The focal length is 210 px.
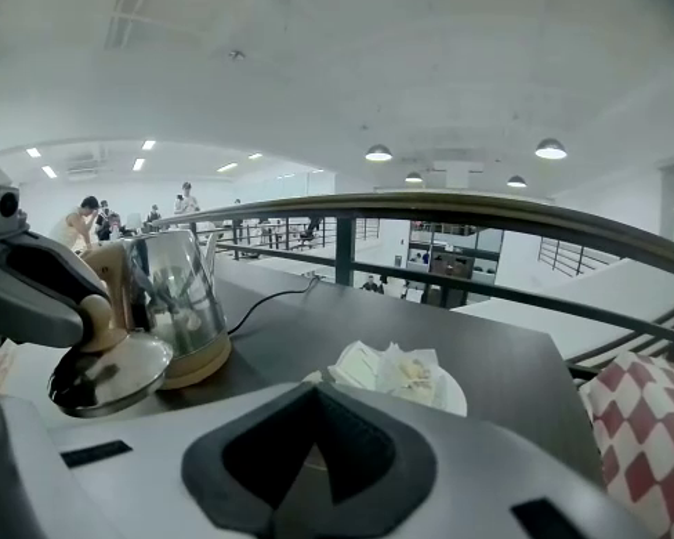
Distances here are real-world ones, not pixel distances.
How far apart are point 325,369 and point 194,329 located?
7.12 inches

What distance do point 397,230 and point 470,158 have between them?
10.961ft

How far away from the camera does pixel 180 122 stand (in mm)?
2242

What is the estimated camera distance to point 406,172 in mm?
6006

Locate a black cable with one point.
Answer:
(275, 295)

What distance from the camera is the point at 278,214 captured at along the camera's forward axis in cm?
87.1

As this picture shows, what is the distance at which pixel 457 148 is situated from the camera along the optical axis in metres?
4.77

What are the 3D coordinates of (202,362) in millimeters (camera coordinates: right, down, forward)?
(-172, 119, 220)

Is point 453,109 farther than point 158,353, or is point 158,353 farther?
point 453,109

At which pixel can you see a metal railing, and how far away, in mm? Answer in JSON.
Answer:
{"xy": [427, 216], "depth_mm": 551}

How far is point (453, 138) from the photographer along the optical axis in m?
4.45

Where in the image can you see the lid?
(102,373)

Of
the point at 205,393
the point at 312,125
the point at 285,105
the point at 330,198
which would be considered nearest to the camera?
the point at 205,393

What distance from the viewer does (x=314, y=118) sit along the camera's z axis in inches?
141.71

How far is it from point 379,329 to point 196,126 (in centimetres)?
385.0

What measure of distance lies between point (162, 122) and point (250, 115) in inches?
55.79

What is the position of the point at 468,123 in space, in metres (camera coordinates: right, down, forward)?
(2.935, -3.212, 3.710)

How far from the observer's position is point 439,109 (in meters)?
3.57

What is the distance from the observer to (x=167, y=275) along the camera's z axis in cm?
19.7
